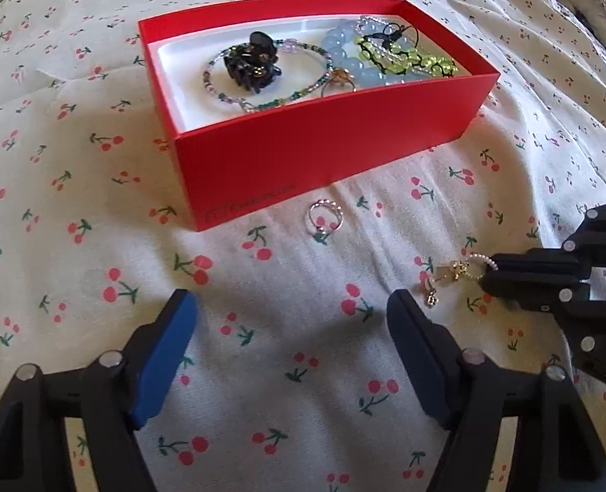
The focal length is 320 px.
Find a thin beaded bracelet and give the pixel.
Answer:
[221,67]

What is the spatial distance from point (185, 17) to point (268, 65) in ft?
0.186

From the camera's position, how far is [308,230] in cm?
13.8

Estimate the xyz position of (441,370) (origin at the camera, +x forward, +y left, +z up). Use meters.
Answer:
(0.074, -0.037, -0.034)

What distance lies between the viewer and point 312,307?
126 millimetres

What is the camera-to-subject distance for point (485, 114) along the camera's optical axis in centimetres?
18.1

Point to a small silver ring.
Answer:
[324, 219]

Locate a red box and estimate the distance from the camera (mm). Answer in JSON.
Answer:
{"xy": [324, 136], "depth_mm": 114}

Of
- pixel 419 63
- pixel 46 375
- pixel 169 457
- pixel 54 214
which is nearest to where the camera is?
pixel 46 375

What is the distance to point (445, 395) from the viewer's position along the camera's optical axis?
69mm

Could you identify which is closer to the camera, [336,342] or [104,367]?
[104,367]

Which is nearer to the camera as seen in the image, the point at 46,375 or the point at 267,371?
the point at 46,375

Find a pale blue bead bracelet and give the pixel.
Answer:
[339,40]

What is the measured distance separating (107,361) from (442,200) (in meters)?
0.164

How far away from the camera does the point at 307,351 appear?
0.390ft

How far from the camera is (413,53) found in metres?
0.140

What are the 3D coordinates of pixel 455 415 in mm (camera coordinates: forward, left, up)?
(63, -38, -43)

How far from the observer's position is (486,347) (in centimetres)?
12.9

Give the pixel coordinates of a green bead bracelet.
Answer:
[411,60]

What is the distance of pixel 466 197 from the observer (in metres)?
0.160

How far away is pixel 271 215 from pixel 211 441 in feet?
0.318

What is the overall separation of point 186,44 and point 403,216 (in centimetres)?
13.8
